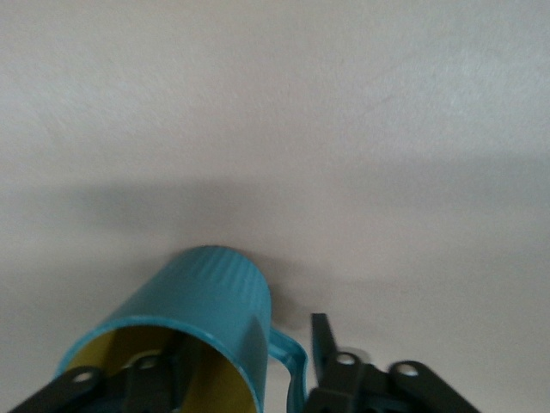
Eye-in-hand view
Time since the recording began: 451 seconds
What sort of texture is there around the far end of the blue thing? Small ridges or grooves
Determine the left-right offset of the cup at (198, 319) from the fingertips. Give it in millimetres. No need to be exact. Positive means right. -18
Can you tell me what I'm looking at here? A blue mug with a yellow inside lies on its side on a plain, pale surface, with its open end toward the camera. Black gripper fingers reach in from the bottom edge, one at the mug's opening and the other beside its handle. Soft shadows fall across the otherwise empty surface.
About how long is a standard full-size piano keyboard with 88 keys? A standard 88-key piano keyboard is about 1.2 metres long.
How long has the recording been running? The recording has been running for 451 seconds.
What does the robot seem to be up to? Gripping or handling a mug
